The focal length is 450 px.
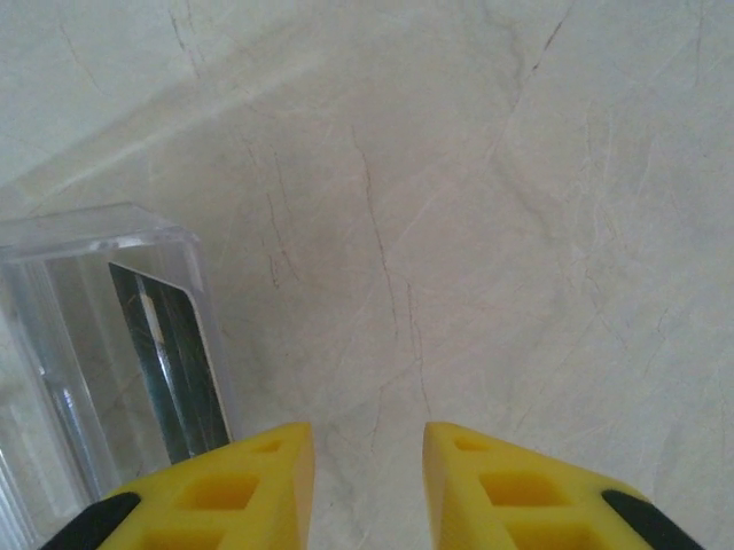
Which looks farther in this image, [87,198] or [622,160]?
[622,160]

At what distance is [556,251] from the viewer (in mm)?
165

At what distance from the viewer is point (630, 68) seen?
5.99 inches

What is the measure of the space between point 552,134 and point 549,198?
0.071 feet

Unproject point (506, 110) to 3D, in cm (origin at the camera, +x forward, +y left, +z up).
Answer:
(14.7, -4.7, 5.4)

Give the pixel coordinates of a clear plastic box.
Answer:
[103,344]

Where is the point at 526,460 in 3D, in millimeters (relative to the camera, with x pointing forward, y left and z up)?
(72, -27, -30)

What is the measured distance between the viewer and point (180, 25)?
12.1 centimetres

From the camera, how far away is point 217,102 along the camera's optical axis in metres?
0.13

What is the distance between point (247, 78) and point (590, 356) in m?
0.16

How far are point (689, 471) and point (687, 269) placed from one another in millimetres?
104

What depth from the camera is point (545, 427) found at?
186 millimetres

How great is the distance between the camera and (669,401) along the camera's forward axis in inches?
7.78

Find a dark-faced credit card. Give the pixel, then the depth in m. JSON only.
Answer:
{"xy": [171, 368], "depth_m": 0.136}

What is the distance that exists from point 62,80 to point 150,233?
45 millimetres

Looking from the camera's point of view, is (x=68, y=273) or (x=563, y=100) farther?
(x=563, y=100)

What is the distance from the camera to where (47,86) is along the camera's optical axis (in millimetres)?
118

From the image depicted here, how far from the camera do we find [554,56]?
146 millimetres

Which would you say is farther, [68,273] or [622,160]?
[622,160]
